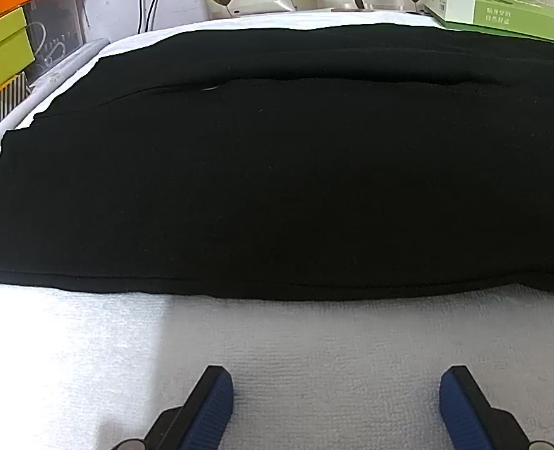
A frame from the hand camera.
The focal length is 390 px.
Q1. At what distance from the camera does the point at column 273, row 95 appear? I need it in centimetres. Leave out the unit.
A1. 24.7

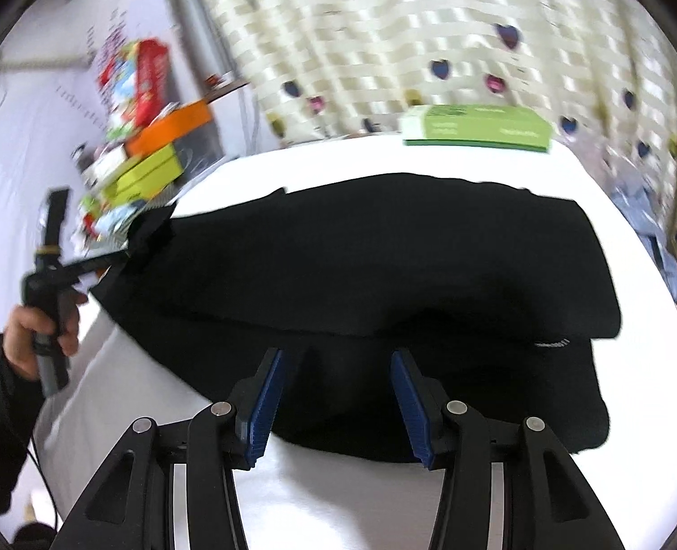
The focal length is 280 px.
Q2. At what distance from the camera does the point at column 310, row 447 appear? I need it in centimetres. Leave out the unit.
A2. 11.8

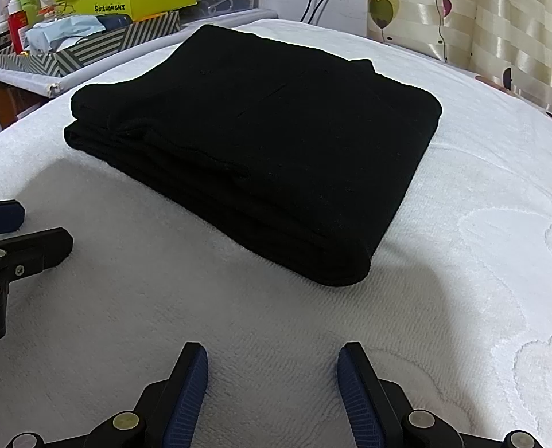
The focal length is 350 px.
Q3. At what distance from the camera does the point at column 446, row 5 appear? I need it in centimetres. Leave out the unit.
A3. 42.6

